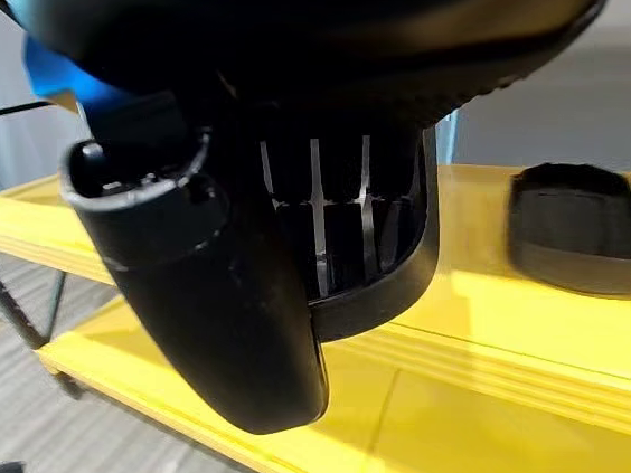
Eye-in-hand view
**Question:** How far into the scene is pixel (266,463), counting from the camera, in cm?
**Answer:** Approximately 50.4 centimetres.

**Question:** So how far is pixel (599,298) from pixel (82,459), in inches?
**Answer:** Estimated: 41.7 inches.

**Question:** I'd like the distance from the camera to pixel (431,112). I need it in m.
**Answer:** About 0.065 metres.

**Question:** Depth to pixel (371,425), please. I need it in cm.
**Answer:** Close to 53.9 centimetres.

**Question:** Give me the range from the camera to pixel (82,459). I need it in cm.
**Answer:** The camera is 77.2 centimetres from pixel (82,459).

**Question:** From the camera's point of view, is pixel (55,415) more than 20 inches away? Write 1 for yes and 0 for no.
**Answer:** 1

